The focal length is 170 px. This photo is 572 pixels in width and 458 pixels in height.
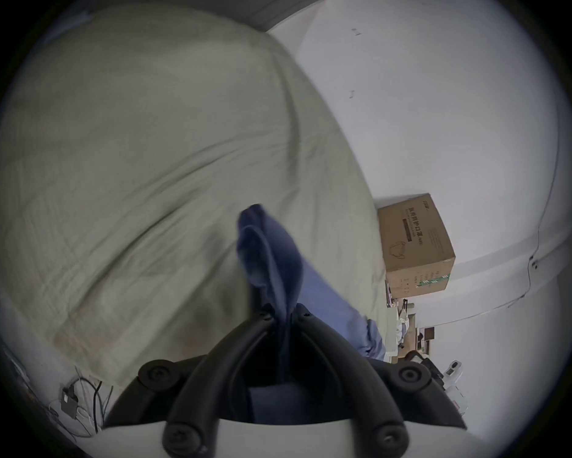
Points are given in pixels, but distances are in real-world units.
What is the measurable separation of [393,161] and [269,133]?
3.685 ft

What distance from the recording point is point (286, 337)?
8.1 centimetres

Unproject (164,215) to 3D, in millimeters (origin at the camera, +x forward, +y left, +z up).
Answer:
(105, 87, 10)

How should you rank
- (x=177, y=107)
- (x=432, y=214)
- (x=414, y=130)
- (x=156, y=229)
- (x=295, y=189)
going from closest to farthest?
(x=156, y=229) < (x=177, y=107) < (x=295, y=189) < (x=414, y=130) < (x=432, y=214)

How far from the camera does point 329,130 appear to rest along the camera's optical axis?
606 mm

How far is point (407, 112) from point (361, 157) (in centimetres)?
44.5

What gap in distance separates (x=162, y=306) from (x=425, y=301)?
357.9 centimetres

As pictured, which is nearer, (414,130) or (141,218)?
(141,218)

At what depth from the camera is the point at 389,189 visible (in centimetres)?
117.4

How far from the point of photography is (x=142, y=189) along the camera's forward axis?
0.305 feet

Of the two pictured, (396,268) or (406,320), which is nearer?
(396,268)

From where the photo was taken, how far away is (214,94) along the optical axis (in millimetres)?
162

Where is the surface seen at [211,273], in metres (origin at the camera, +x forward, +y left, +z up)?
(0.127, 0.059, -0.035)

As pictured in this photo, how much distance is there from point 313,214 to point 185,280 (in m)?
0.230

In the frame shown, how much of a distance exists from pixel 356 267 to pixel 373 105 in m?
0.943

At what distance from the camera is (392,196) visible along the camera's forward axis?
1215mm

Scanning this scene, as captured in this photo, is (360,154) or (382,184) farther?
(382,184)

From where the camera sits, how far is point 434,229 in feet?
2.957

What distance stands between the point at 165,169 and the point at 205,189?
0.129 feet

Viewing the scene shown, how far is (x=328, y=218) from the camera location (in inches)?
13.67

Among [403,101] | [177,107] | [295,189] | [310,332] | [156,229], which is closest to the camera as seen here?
[310,332]

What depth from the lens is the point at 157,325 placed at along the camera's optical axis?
8.1 centimetres

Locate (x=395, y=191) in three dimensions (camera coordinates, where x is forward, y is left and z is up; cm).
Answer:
(117.0, -86.1, 29.8)
